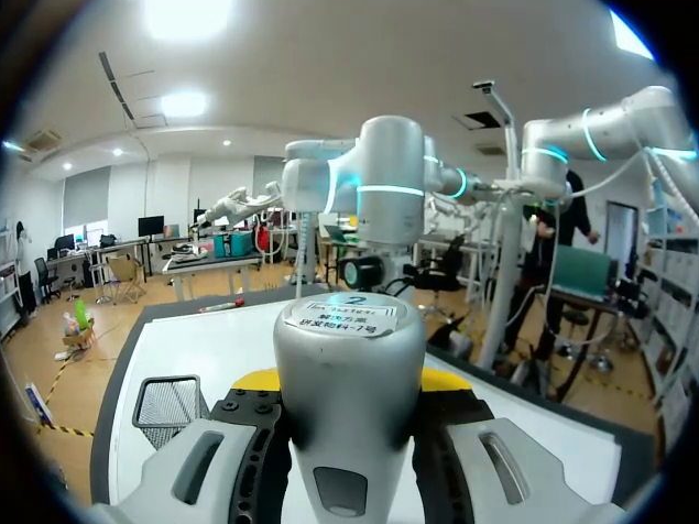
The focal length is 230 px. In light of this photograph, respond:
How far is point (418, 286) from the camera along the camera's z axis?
2.223m

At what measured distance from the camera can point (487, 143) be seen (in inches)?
127.46

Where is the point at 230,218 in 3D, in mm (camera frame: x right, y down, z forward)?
(-891, -330, 1569)

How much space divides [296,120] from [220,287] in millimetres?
2820

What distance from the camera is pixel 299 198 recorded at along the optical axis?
37.0 cm

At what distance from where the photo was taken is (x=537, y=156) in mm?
353

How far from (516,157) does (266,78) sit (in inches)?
103.22

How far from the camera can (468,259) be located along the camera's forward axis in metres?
3.194

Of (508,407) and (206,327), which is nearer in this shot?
(508,407)

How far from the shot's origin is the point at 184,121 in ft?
8.130

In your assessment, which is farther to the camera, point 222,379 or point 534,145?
point 534,145

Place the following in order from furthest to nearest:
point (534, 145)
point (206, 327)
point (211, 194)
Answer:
point (211, 194) > point (206, 327) > point (534, 145)

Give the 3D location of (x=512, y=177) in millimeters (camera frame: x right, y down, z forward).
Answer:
(703, -375, 786)

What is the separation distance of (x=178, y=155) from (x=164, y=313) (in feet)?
16.051

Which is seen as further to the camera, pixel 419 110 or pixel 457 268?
pixel 419 110

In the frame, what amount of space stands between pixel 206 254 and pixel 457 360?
5.516 feet

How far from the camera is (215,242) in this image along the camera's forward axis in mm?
1460

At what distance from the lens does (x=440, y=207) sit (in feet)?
11.557

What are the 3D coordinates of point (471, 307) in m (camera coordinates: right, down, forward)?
(1.560, 0.577, 2.654)

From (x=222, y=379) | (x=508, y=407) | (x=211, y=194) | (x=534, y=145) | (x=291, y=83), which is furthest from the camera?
(x=211, y=194)

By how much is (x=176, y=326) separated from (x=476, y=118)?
373.9cm

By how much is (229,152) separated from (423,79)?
4054mm

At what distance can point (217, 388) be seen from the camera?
11.58 inches
